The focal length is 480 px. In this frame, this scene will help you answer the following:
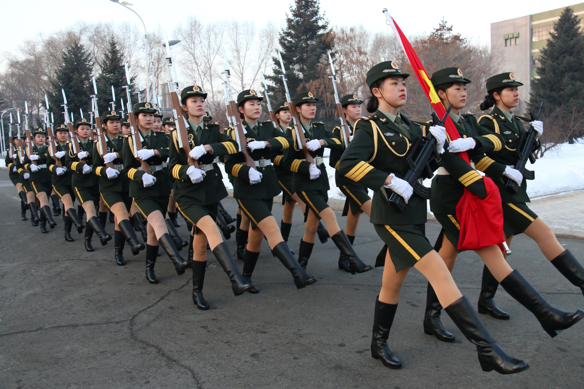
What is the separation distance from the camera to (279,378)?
3.08 metres

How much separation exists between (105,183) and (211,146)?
2680 millimetres

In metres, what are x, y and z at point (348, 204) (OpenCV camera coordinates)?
(0.70, 0.12, 5.95)

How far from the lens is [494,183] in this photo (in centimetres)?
339

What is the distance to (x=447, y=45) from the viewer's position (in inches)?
839

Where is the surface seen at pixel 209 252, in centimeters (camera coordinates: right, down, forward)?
(-121, 85, 701)

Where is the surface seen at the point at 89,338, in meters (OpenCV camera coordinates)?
(-1.63, 1.16, 3.88)

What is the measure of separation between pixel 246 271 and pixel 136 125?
94.6 inches

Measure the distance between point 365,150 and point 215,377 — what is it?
5.81ft

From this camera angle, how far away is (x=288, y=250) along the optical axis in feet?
15.1

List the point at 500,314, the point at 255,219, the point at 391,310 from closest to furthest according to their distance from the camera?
the point at 391,310, the point at 500,314, the point at 255,219

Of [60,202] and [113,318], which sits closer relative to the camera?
[113,318]

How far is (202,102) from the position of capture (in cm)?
491

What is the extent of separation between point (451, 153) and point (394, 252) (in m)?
0.89

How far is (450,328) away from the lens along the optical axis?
3773mm

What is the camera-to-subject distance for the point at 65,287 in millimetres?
5422

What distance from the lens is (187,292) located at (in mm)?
5055

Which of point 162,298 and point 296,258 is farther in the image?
point 296,258

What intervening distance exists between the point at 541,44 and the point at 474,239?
6941 cm

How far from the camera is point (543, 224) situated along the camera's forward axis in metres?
3.70

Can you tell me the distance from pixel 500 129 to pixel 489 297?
1.40m

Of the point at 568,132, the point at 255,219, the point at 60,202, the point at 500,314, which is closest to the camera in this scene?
the point at 500,314
